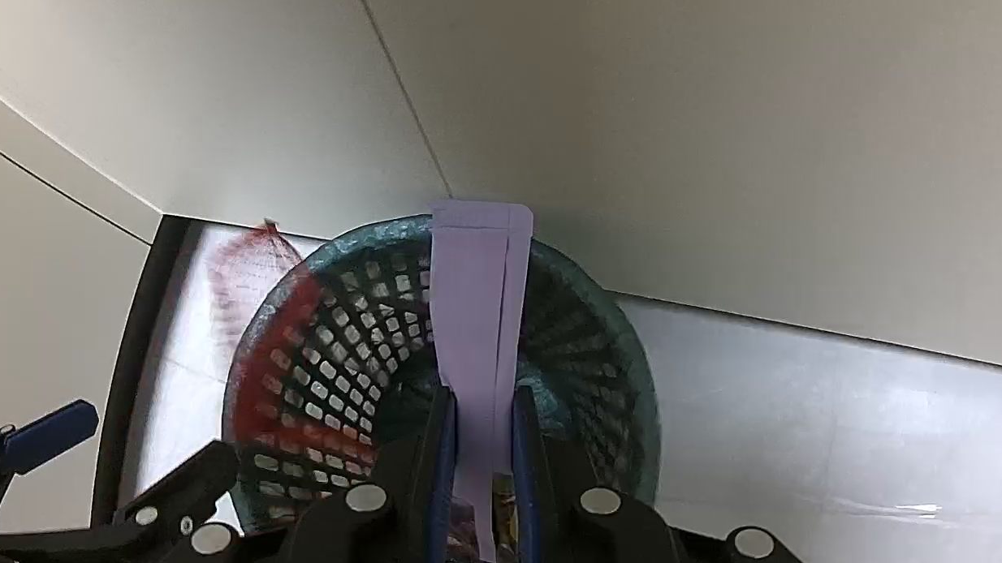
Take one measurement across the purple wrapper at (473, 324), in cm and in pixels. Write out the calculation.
Real span ~ 7.9 cm
Opposite edges: (459, 501), (484, 202)
Span in the image = sqrt((484 - 459)**2 + (501 - 202)**2) = 300 px
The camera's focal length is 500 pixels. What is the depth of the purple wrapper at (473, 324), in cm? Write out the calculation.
Distance from the camera = focal length * real span / span in the image = 500 * 7.9 / 300 = 13.2 cm
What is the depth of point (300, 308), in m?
0.330
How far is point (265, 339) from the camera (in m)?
0.313
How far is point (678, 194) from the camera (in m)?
0.250
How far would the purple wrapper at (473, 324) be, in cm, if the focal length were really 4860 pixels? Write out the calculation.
Distance from the camera = focal length * real span / span in the image = 4860 * 7.9 / 300 = 128.0 cm
